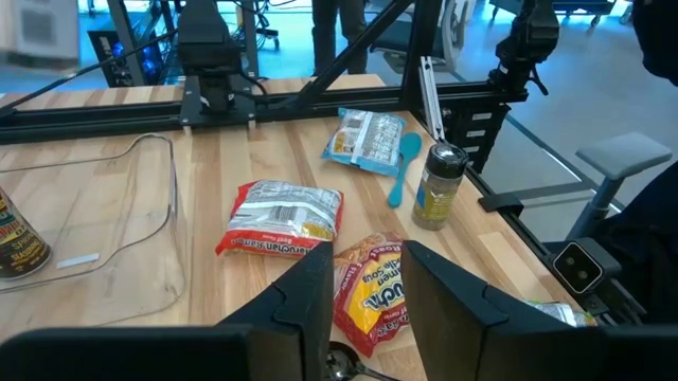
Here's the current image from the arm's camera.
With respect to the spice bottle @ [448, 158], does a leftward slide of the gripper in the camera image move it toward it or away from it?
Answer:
Away from it
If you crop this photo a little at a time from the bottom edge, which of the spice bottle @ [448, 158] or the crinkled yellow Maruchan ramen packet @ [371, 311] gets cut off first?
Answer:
The crinkled yellow Maruchan ramen packet
